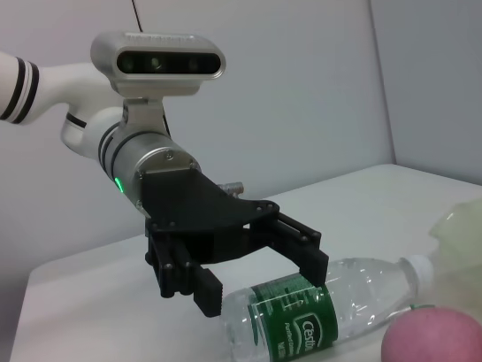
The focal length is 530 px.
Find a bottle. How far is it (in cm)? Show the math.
Location: (281, 320)
Endpoints: (227, 337), (433, 273)
Size in pixels = √((433 - 227)² + (337 - 273)²) = 216 px
Physical size ≈ 17.6 cm
Depth = focal length · physical size / size in pixels = 530 · 17.6 / 216 = 43.2 cm
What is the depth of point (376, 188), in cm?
80.7
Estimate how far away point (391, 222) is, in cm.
66.0
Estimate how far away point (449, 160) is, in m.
0.79
